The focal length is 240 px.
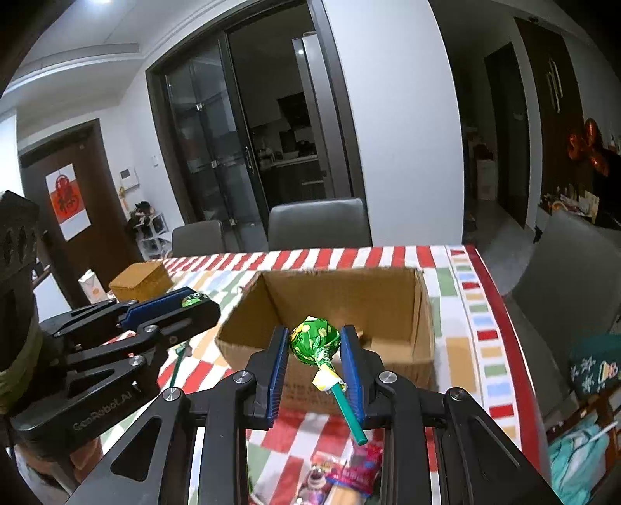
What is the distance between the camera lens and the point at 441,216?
1.251 m

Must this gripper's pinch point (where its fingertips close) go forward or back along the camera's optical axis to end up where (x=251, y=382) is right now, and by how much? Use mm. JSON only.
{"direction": "back", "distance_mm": 55}

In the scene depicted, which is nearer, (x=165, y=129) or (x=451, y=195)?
(x=451, y=195)

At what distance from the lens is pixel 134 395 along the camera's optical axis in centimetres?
6.1

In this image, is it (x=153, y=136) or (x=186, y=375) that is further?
(x=153, y=136)

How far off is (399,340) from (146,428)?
0.372m

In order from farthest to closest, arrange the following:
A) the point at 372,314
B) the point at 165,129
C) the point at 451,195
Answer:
the point at 165,129, the point at 451,195, the point at 372,314

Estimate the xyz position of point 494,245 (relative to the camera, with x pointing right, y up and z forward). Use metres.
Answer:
(1.683, 0.205, 1.762)

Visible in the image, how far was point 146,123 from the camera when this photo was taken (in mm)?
1432

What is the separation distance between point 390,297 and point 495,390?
224 mm

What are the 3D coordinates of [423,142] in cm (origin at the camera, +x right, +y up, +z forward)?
(58.6, 67.1, 106.2)

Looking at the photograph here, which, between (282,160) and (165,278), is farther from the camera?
(282,160)

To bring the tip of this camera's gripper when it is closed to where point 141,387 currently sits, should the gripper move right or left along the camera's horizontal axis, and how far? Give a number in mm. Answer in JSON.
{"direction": "left", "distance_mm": 66}

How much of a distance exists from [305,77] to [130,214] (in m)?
1.999

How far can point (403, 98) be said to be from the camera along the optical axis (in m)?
0.961

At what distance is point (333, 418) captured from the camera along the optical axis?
28.4 cm

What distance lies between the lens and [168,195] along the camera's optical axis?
1.791m

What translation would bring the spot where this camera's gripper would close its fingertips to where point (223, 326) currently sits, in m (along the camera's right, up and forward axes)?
(-0.108, -0.033, 0.136)

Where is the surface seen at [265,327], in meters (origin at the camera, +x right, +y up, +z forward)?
(-0.075, -0.094, 0.363)

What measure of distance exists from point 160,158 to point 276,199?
210.8 cm

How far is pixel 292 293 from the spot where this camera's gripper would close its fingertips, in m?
0.240

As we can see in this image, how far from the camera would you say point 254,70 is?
267.6cm

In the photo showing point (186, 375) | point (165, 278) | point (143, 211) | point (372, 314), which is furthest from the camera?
point (143, 211)

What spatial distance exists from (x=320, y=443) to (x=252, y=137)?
1.723 metres

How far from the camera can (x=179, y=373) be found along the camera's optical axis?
0.394m

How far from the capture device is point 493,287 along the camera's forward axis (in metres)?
0.411

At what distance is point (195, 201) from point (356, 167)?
1437mm
